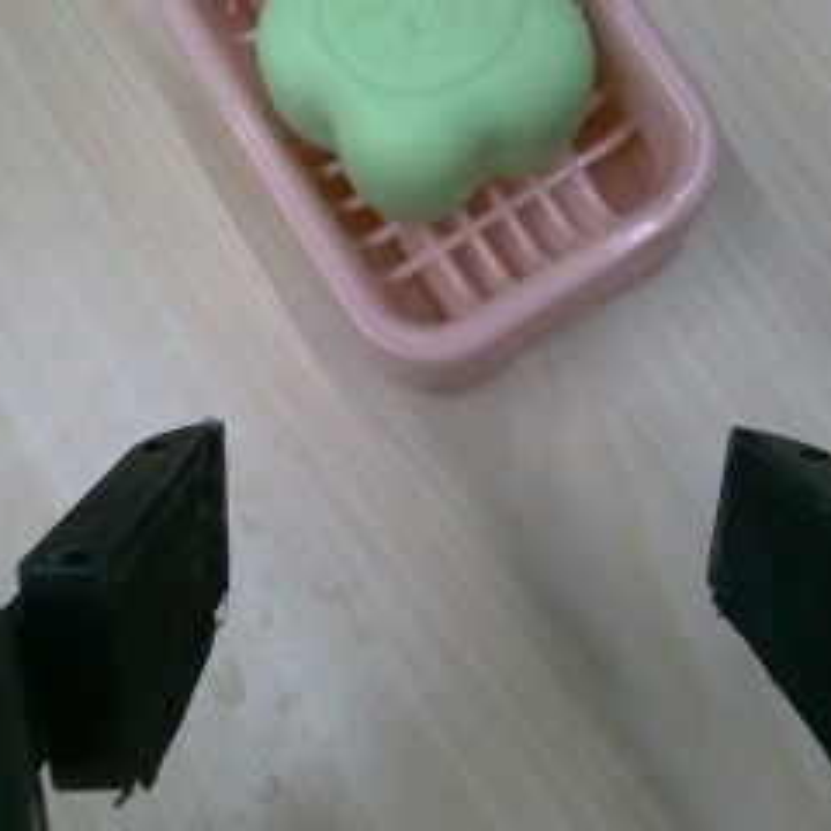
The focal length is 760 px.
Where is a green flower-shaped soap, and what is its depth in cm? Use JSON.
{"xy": [427, 84], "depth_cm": 13.3}
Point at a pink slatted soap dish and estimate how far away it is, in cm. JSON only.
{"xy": [635, 226], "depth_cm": 14.7}
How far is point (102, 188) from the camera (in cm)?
19.5
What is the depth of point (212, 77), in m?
0.16
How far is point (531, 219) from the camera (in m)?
0.17
